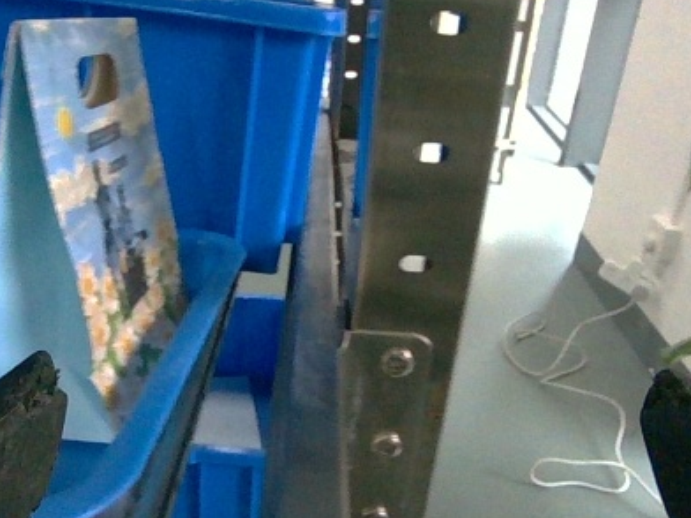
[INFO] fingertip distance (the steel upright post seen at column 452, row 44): 184 millimetres
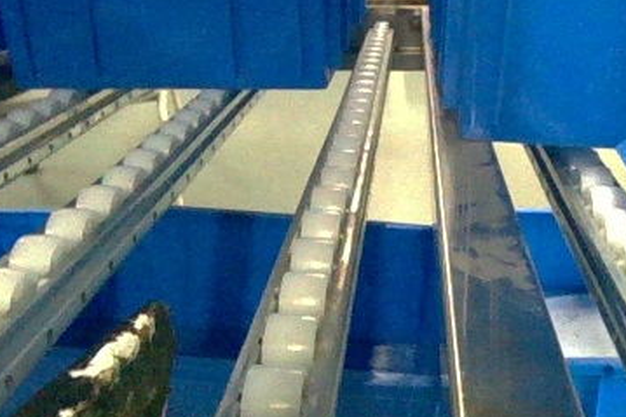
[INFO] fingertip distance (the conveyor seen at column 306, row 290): 246 millimetres
